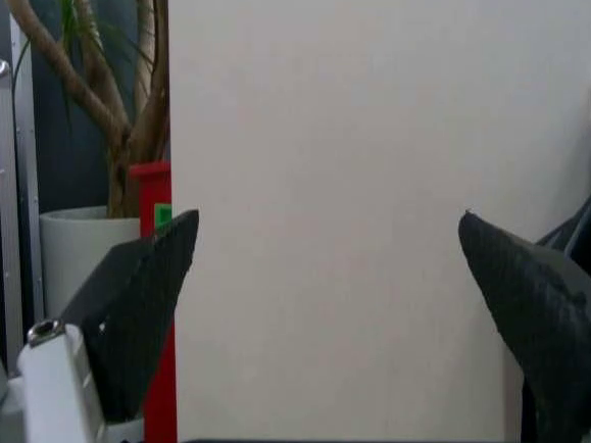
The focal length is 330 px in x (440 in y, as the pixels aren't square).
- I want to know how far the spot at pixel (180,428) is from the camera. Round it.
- about 53 cm
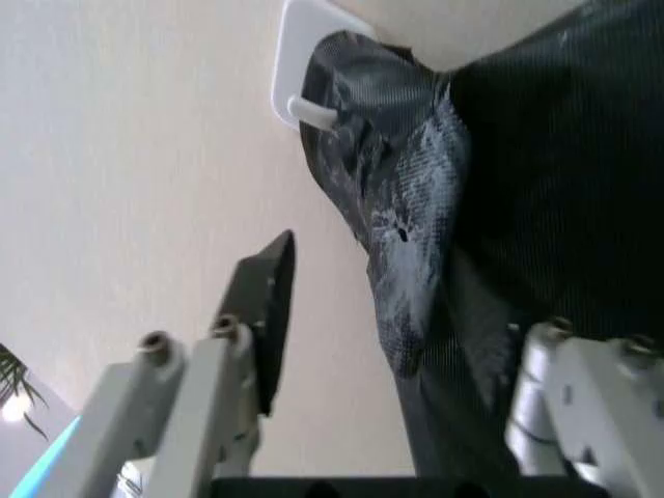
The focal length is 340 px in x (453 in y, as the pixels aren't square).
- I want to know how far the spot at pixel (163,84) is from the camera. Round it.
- about 23 cm
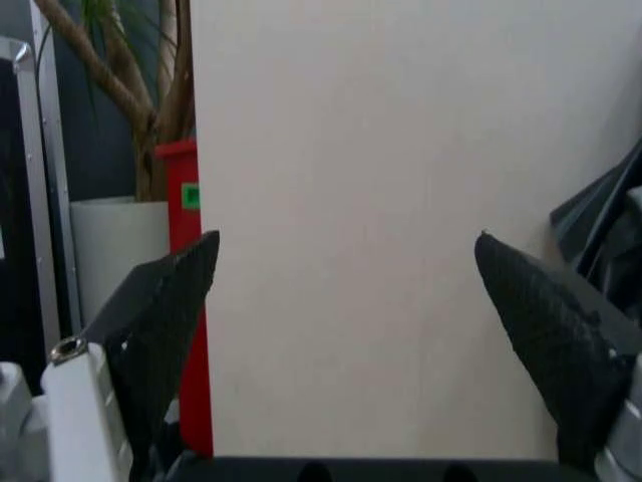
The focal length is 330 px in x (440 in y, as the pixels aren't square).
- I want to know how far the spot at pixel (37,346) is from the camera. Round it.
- about 66 cm
